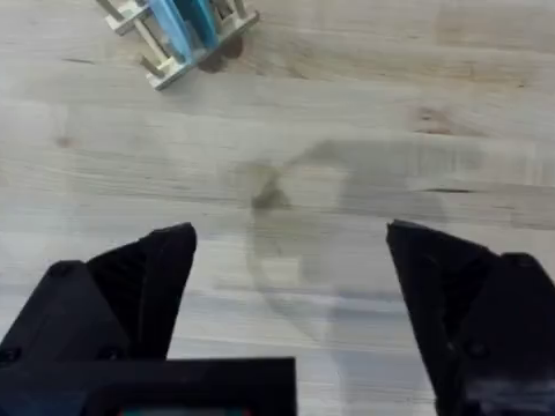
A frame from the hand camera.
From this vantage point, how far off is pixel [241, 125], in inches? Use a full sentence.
Pixel [241, 125] has a depth from the camera of 17.2 inches.
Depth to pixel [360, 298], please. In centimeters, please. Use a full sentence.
Pixel [360, 298] lies at roughly 44.7 centimeters from the camera.
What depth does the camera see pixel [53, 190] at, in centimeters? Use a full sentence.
From the lens, pixel [53, 190] is about 44.6 centimeters away.
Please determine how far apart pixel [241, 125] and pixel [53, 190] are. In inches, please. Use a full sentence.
The direct distance between pixel [241, 125] and pixel [53, 190] works out to 8.1 inches.
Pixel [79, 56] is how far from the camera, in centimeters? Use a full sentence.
The distance from the camera to pixel [79, 56] is 43.6 centimeters.
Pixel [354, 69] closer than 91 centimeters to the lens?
yes
